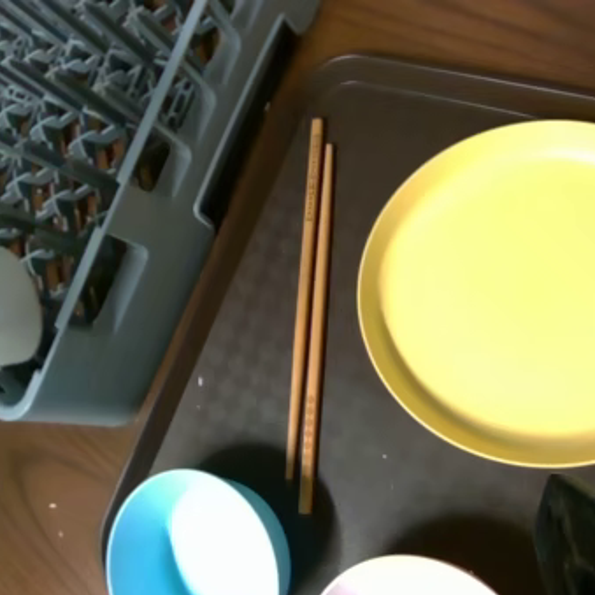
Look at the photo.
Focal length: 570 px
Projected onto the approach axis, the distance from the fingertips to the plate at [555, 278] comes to 0.221m.
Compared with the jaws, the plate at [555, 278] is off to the right.
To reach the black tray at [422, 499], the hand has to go right.
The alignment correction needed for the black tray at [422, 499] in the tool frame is 0.097m to the right and 0.161m down.
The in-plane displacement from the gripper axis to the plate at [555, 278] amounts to 0.166m to the right and 0.041m down.
